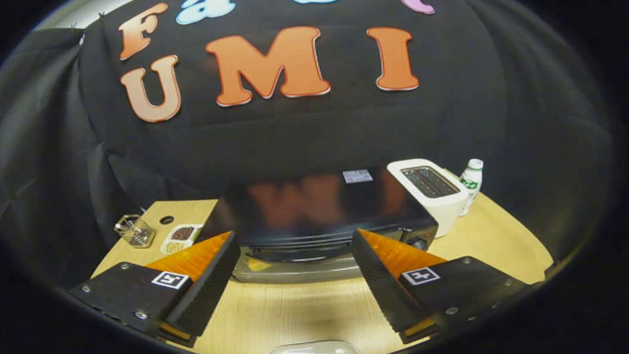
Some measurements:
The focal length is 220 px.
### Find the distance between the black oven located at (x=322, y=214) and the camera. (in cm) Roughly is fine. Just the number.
35

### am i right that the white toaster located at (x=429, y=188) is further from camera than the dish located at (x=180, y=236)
No.

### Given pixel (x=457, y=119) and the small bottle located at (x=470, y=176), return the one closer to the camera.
small bottle located at (x=470, y=176)

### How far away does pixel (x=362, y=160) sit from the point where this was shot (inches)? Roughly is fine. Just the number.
32

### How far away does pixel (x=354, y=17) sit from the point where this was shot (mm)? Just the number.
525

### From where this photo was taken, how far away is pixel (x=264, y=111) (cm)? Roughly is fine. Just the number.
69

